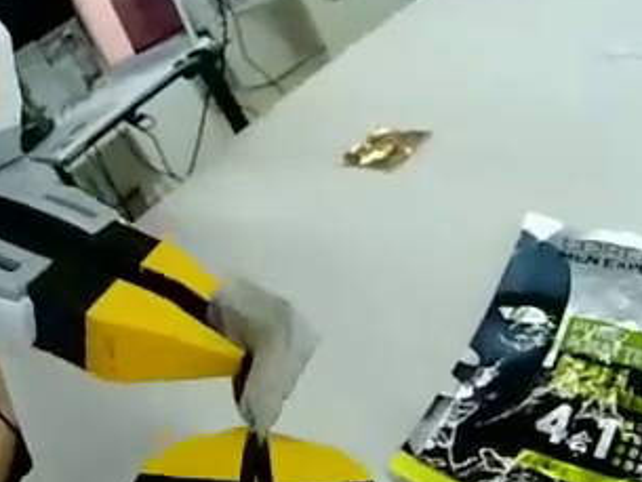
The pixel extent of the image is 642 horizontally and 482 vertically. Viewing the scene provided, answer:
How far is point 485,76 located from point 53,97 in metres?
5.08

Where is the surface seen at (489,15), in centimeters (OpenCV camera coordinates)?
(26.9, -33.7, 58.5)

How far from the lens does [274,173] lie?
444 millimetres

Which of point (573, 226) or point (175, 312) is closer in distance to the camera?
point (175, 312)

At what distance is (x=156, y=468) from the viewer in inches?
3.11

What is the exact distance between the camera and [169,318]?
125mm

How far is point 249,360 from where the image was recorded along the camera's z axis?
0.13m

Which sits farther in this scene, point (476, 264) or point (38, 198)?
point (476, 264)

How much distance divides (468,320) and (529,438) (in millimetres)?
75

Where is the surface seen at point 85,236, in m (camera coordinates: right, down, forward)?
(-0.085, -0.001, 0.146)

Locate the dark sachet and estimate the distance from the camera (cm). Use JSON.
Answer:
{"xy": [584, 386], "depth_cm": 15.5}

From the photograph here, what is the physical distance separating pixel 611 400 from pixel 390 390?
104mm

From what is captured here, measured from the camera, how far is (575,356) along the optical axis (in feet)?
0.55

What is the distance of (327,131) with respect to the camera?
47.2 cm

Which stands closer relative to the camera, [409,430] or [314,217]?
[409,430]

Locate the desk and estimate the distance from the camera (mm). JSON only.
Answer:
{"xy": [487, 104], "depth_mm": 378}

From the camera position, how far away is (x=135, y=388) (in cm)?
27.2

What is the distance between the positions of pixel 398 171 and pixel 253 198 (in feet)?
0.48

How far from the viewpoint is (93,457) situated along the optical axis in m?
0.23
